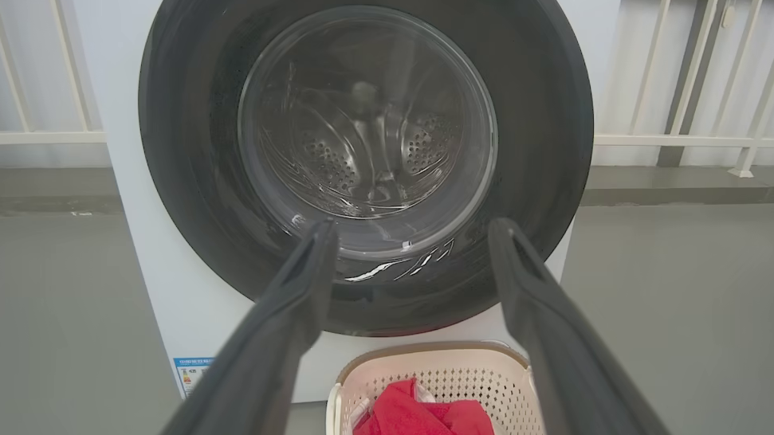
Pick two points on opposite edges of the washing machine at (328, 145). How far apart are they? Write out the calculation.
Actual span: about 56.2 cm
Opposite edges: (108, 145), (591, 145)
Apparent span = 591 - 108 = 483 px
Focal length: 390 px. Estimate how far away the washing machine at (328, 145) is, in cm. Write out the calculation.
Distance from the camera = focal length * actual span / apparent span = 390 * 56.2 / 483 = 45.4 cm
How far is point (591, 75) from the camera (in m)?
0.467
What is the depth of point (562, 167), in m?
0.476
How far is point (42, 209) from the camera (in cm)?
105.7
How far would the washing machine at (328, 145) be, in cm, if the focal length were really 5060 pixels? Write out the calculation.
Distance from the camera = focal length * actual span / apparent span = 5060 * 56.2 / 483 = 588.8 cm
